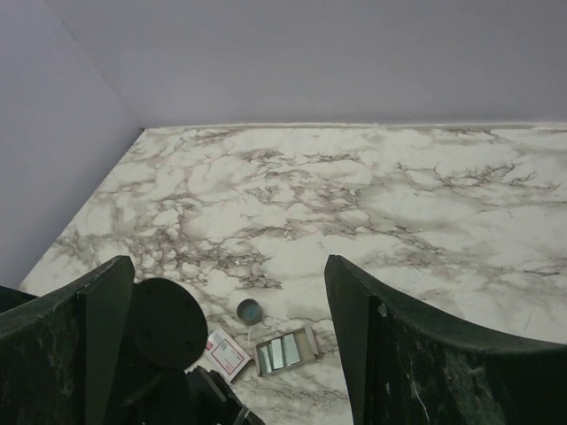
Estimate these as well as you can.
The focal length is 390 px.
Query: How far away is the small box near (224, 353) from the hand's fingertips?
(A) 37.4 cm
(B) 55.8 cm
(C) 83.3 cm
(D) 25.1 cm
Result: A
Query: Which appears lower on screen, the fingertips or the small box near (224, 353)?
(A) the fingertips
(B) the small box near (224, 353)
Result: B
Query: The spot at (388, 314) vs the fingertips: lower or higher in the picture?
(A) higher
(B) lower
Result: B
